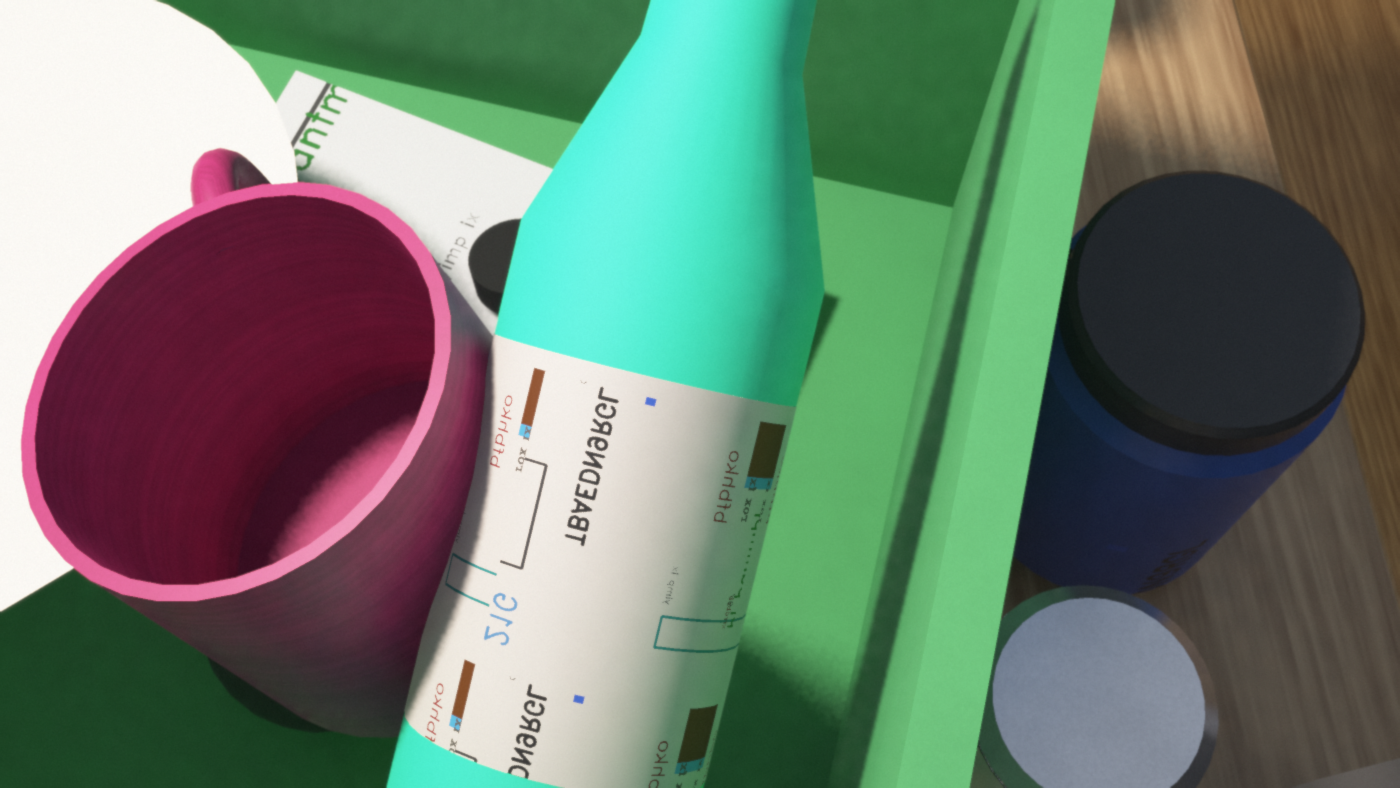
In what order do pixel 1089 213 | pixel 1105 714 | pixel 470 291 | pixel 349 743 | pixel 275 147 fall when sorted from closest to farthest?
pixel 1105 714
pixel 275 147
pixel 349 743
pixel 470 291
pixel 1089 213

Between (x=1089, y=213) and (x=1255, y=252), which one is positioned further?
(x=1089, y=213)

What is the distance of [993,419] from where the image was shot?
0.30 metres

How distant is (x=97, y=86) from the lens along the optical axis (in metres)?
0.46

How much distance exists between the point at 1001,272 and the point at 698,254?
0.05 meters

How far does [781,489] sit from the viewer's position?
1.718 feet

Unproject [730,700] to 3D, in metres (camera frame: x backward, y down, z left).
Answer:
(-0.498, 0.088, -0.009)

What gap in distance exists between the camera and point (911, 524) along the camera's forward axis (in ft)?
1.28

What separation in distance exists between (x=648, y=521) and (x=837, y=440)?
0.23m

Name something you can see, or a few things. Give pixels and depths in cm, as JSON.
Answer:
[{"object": "jar", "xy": [1182, 375], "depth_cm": 40.5}]

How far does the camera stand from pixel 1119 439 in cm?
41.8

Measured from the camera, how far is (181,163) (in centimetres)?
44.0

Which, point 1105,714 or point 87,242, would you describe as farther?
point 87,242

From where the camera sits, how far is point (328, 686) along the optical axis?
343mm

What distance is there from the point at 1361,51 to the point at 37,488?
1295 mm

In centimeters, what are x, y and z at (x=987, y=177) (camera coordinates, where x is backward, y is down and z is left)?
(-41.4, -5.2, -6.8)

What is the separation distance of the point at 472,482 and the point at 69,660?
23.2 centimetres

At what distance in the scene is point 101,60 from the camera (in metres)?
0.46
